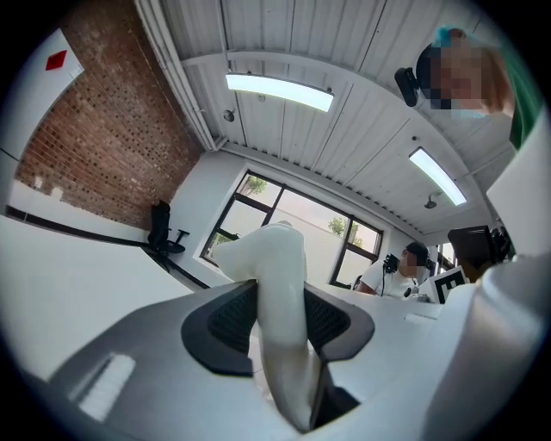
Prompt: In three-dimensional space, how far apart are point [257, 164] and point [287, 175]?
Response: 0.67m.

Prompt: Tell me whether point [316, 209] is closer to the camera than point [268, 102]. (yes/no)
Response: No.

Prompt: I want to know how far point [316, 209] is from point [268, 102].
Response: 2.16m.

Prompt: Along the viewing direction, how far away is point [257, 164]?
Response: 2.57m.

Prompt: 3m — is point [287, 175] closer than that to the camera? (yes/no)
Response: Yes.

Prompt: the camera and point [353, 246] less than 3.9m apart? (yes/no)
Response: Yes.

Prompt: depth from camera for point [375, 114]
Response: 0.98m.

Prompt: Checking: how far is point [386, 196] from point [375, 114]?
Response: 1.62m.

